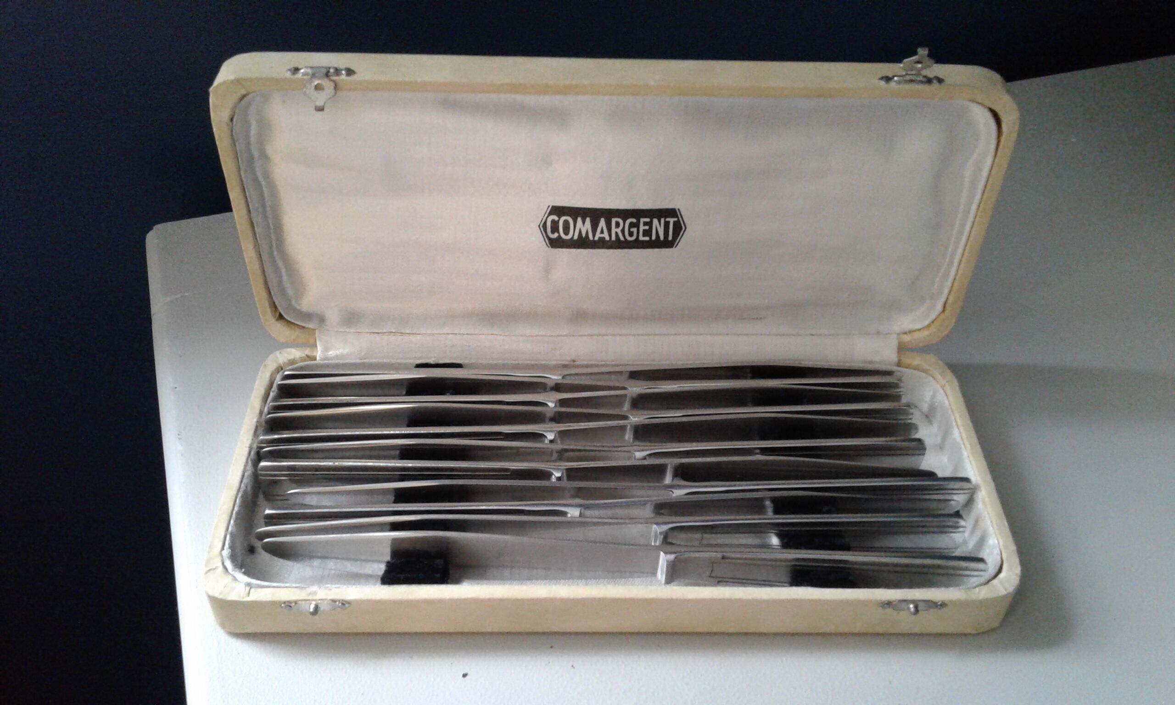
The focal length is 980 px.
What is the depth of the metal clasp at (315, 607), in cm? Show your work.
Endpoints: (280, 607), (349, 606)
True size ≈ 2.2 cm
Apparent size = √((349 − 280)² + (607 − 606)²) = 69 px
Distance = focal length × true size ÷ apparent size = 980 × 2.2 ÷ 69 = 31.2 cm
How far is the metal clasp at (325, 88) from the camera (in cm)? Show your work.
Endpoints: (288, 72), (355, 72)
True size ≈ 2.2 cm
Apparent size = 355 − 288 = 67 px
Distance = focal length × true size ÷ apparent size = 980 × 2.2 ÷ 67 = 32.2 cm
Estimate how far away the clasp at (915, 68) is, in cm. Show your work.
Endpoints: (878, 78), (943, 78)
True size ≈ 2.1 cm
Apparent size = 943 − 878 = 65 px
Distance = focal length × true size ÷ apparent size = 980 × 2.1 ÷ 65 = 31.7 cm
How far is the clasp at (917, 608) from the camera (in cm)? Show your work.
Endpoints: (880, 607), (945, 607)
True size ≈ 2.1 cm
Apparent size = 945 − 880 = 65 px
Distance = focal length × true size ÷ apparent size = 980 × 2.1 ÷ 65 = 31.7 cm
